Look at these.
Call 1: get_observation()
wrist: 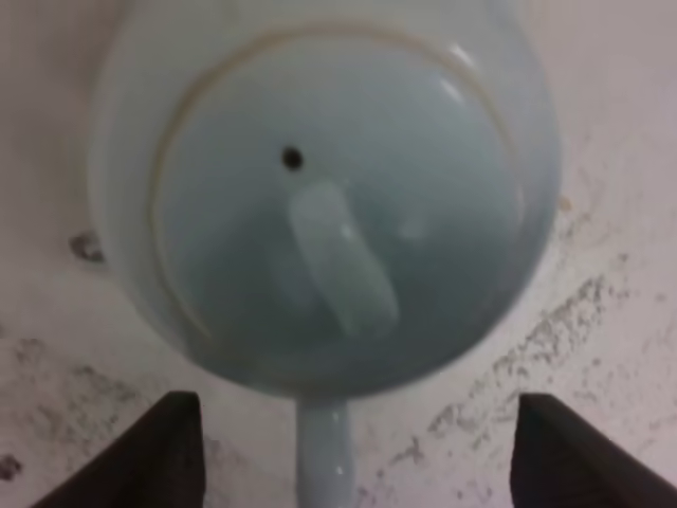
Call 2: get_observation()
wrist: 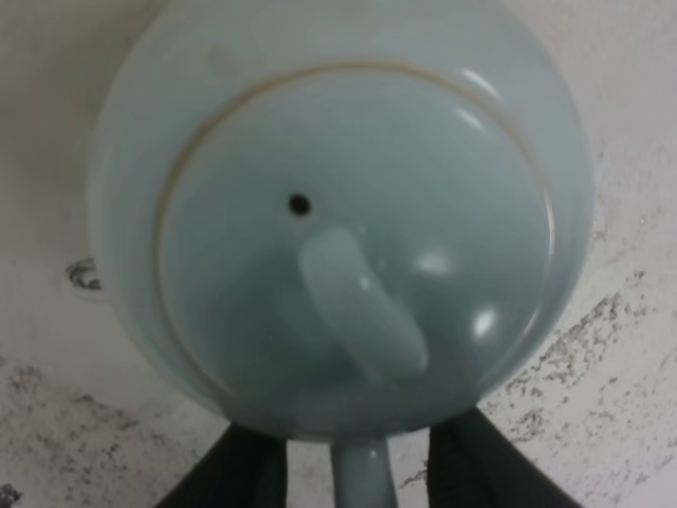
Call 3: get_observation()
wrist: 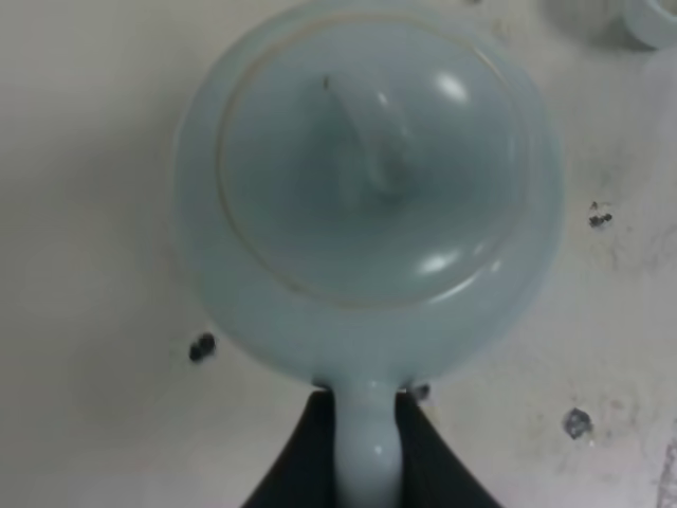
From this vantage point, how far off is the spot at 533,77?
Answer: ~27.8 centimetres
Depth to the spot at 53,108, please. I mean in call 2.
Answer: ~13.7 centimetres
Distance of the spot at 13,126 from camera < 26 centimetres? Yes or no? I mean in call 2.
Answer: yes
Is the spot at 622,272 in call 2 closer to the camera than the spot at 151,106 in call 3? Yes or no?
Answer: yes
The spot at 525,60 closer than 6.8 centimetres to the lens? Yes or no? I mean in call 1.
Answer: no
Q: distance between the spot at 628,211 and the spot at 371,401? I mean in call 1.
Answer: ~8.6 centimetres
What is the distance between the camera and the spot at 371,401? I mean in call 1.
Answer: ~18.3 centimetres
